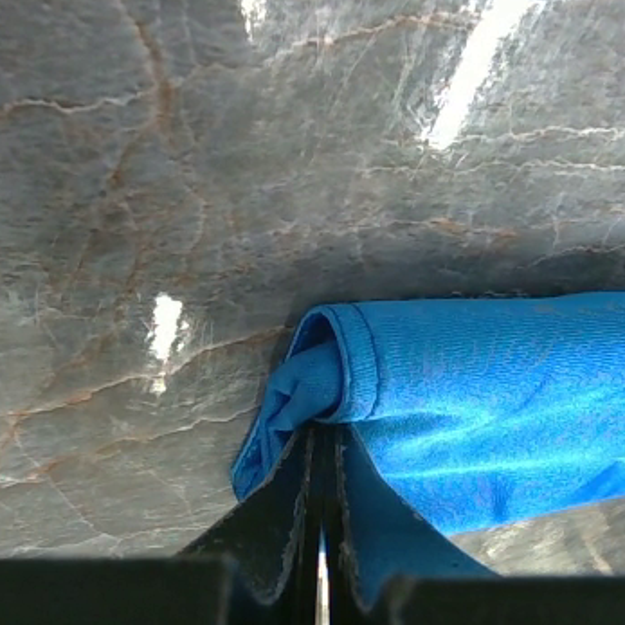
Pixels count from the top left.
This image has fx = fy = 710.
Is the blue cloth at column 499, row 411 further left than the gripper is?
no
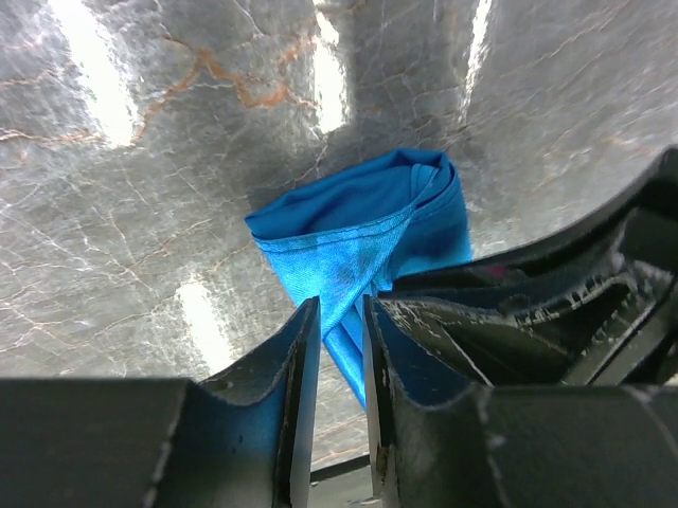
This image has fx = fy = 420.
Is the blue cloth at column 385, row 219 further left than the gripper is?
no
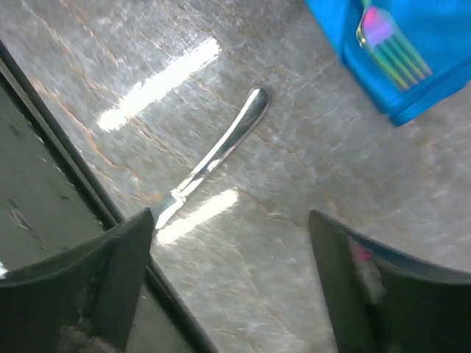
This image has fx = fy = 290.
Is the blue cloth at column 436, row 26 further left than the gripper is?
no
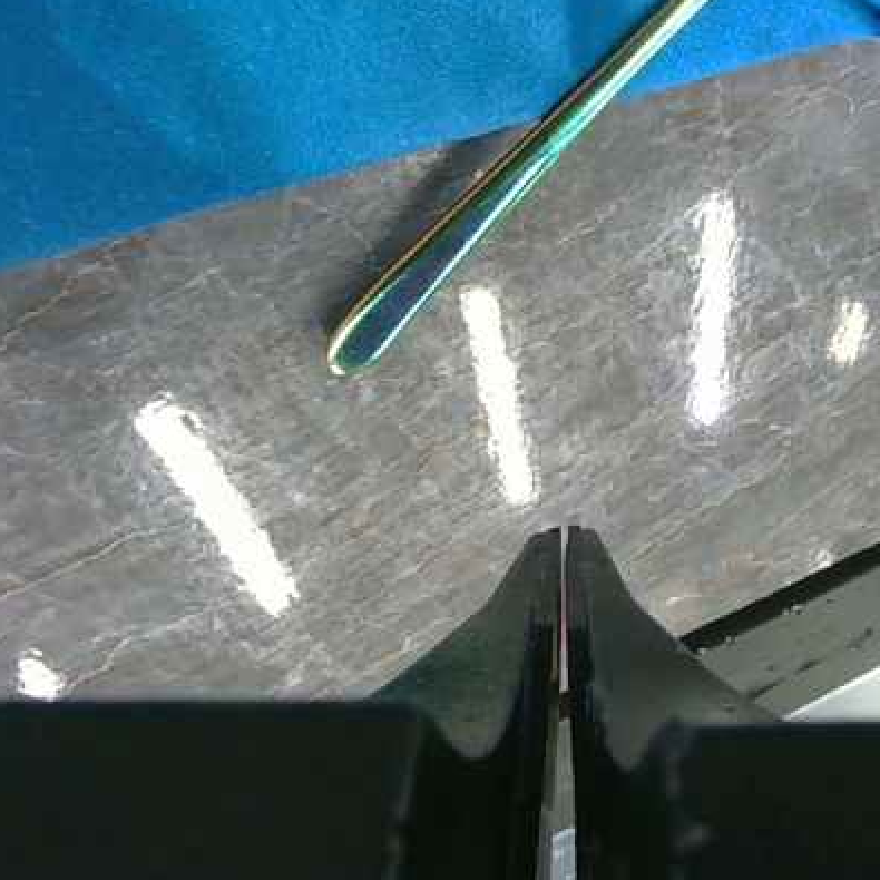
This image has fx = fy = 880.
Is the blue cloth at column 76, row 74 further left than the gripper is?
yes
